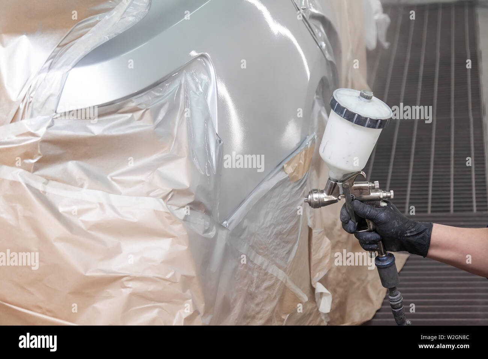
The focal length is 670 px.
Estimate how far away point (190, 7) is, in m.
1.158
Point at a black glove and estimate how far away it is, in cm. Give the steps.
Pixel: (388, 229)
Edges: (341, 214), (429, 242)
Size in pixels = sqrt((429 - 341)^2 + (242 - 214)^2) = 92 px
True size: about 15.5 cm
Depth = focal length * true size / size in pixels = 670 * 15.5 / 92 = 112.9 cm
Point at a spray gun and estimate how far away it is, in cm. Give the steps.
Pixel: (343, 172)
Edges: (341, 88), (396, 323)
Size in pixels = sqrt((396 - 341)^2 + (323 - 88)^2) = 241 px
True size: about 36.2 cm
Depth = focal length * true size / size in pixels = 670 * 36.2 / 241 = 100.6 cm
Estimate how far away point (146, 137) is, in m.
1.074
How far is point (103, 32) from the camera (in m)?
1.104
